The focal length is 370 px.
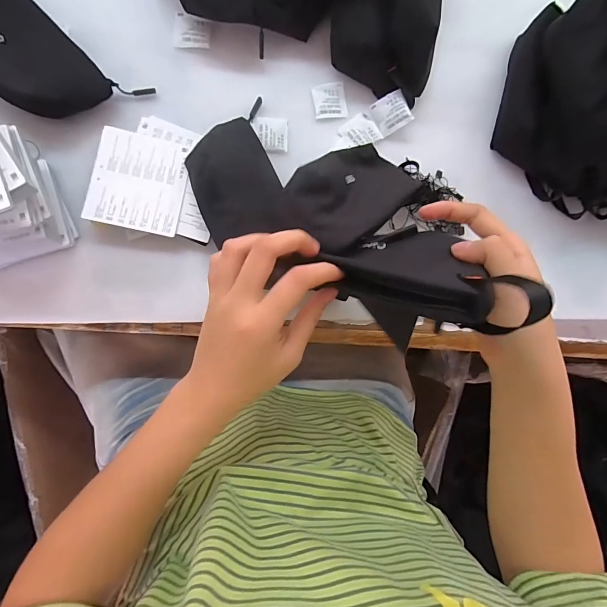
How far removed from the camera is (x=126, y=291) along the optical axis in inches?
15.68

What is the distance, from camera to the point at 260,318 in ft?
0.737

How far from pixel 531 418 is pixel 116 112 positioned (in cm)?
48.5

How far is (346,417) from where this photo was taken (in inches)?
16.72

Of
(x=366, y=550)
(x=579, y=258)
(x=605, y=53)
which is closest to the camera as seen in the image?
(x=366, y=550)

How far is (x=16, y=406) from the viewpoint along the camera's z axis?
524 millimetres

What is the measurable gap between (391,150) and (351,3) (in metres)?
0.153

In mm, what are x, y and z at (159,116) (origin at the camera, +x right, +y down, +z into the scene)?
(-157, -204, 402)

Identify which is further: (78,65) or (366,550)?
(78,65)

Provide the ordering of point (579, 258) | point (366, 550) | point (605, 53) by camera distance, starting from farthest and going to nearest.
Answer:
point (579, 258) → point (605, 53) → point (366, 550)

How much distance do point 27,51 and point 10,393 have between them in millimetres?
435

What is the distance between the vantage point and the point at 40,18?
374 millimetres

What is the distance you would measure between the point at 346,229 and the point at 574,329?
0.372 metres

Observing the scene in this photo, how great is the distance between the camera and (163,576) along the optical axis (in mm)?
276

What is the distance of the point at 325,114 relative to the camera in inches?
16.79

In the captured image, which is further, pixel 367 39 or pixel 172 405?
pixel 367 39

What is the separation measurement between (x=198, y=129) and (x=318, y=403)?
34.2 cm

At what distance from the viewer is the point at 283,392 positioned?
1.418ft

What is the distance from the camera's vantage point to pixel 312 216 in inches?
10.83

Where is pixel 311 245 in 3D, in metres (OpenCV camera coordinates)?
(0.005, -0.039, 0.249)

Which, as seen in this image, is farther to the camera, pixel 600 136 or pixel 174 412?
pixel 600 136

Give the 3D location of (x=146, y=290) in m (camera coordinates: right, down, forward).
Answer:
(-0.168, -0.014, 0.395)

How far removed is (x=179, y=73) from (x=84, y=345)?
1.184 feet
